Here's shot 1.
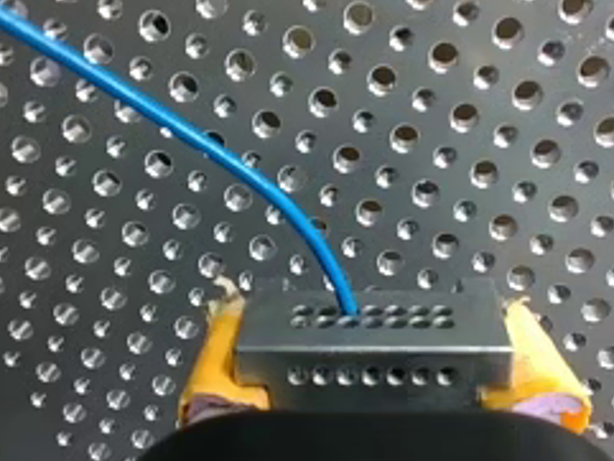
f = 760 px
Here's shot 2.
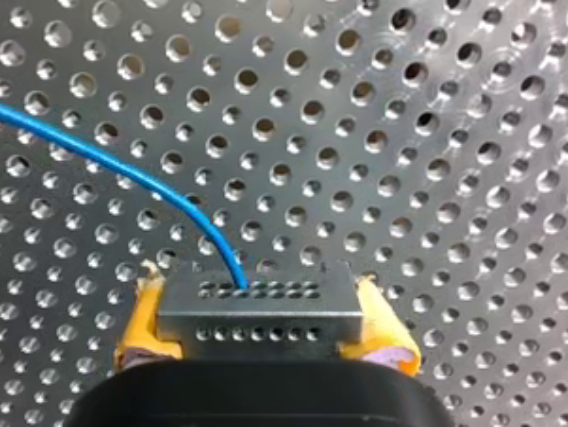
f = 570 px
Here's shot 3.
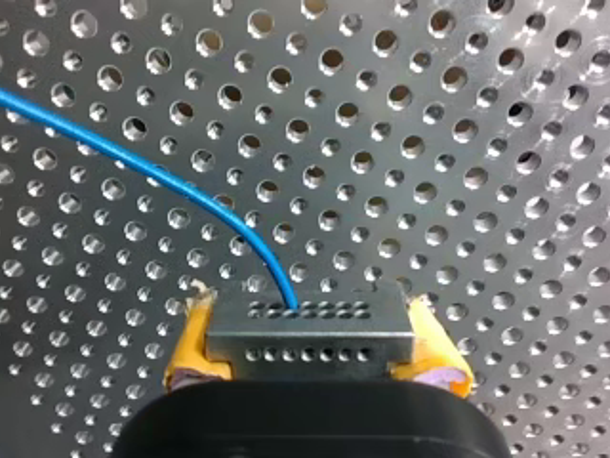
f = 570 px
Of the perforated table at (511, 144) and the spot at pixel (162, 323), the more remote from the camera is the spot at pixel (162, 323).
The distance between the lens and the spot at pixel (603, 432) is 28.5 cm.
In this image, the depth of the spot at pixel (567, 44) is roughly 20.9 cm.
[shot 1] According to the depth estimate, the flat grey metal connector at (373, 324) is 11.7 cm from the camera.
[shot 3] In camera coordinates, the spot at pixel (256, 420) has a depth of 7.8 cm.
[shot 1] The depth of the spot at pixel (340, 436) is 8.3 cm.
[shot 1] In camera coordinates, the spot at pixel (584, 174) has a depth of 24.2 cm.
